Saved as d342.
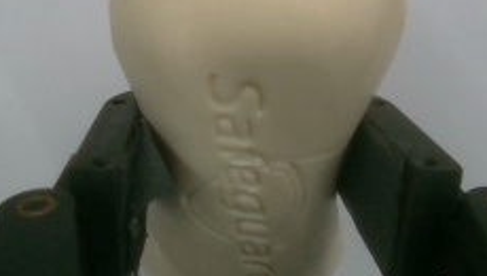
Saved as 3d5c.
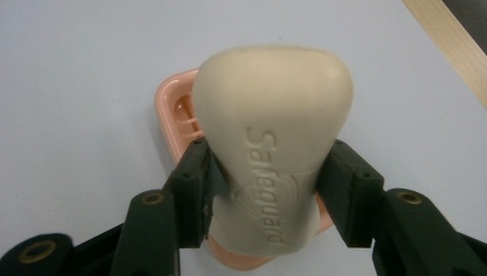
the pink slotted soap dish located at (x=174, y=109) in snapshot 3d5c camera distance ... 157 mm.
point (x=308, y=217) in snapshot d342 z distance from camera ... 92 mm.
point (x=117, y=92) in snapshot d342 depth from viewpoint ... 176 mm.
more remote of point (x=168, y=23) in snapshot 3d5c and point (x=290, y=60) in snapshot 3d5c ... Point (x=168, y=23) in snapshot 3d5c.
